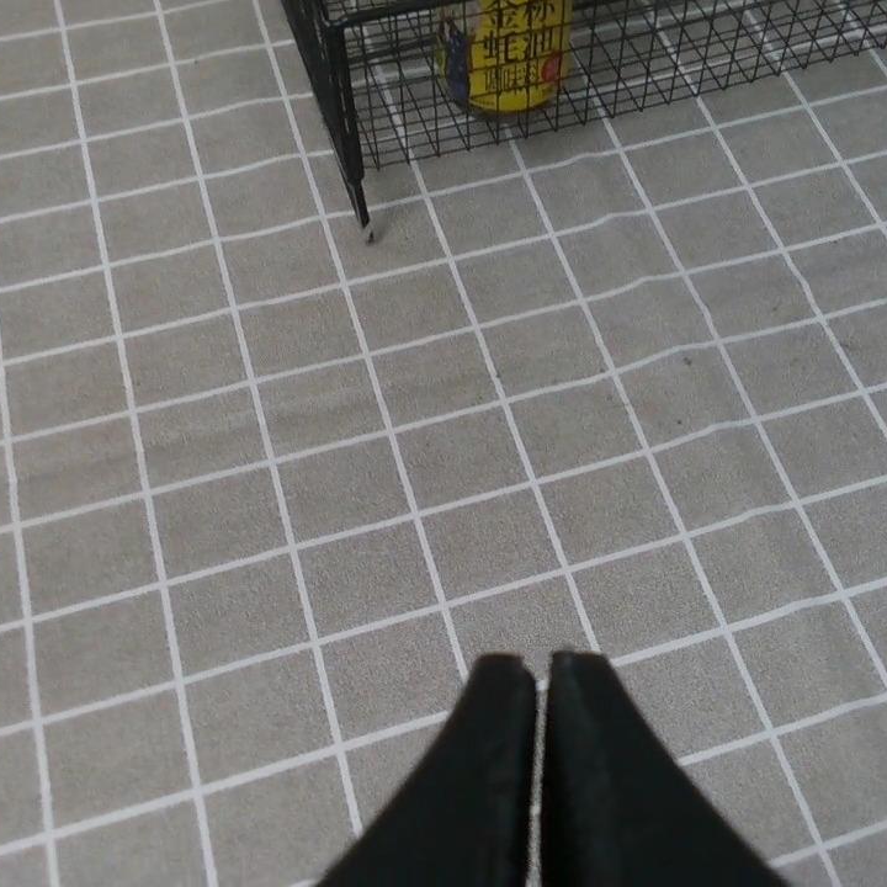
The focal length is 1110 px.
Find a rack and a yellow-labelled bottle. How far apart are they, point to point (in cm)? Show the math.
Rack: pixel (339, 111), depth ≈ 42.9 cm
Yellow-labelled bottle: pixel (508, 54), depth ≈ 44.7 cm
Gap across the image ≈ 7.1 cm
Depth gap = 44.7 - 42.9 = 1.8 cm
Straight-line distance = √(gap across the image² + depth gap²) = √(7.1² + 1.8²) = 7.3 cm
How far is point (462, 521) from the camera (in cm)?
42.7
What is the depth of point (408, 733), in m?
0.384
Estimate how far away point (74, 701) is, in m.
0.388
